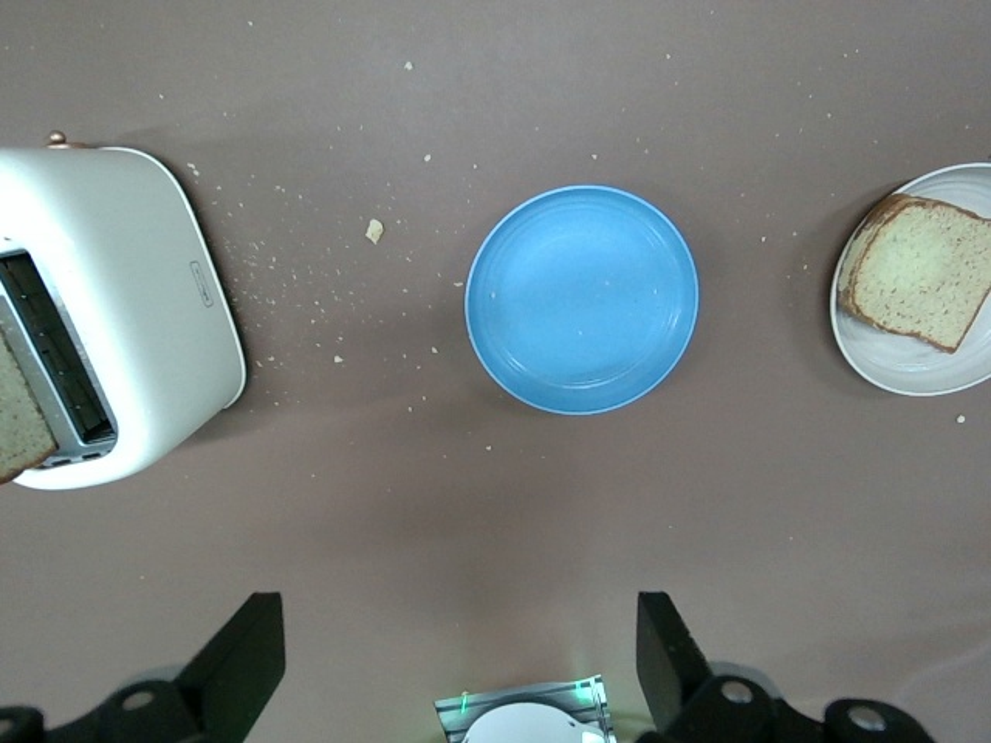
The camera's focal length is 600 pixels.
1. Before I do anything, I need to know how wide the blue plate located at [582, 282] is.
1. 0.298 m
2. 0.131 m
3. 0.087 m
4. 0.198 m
4
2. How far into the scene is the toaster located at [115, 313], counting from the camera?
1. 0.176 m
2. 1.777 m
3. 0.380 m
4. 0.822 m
3
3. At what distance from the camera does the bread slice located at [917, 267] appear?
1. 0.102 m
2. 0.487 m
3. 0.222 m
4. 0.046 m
2
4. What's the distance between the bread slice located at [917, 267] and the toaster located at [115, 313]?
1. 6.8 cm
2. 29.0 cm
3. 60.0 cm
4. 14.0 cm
3
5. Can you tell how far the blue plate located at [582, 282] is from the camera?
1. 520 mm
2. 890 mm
1
